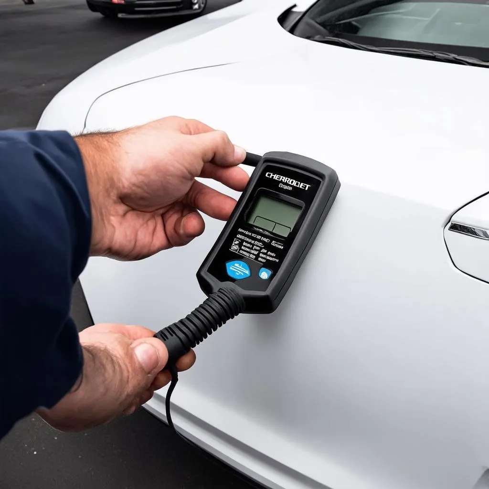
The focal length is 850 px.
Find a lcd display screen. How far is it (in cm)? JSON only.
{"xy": [274, 215], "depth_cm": 78.3}
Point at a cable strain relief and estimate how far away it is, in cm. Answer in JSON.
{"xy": [201, 322], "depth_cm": 75.4}
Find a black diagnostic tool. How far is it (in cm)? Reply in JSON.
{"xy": [257, 250], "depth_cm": 78.4}
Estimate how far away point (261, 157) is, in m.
0.79
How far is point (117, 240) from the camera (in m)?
0.82
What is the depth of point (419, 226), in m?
0.71
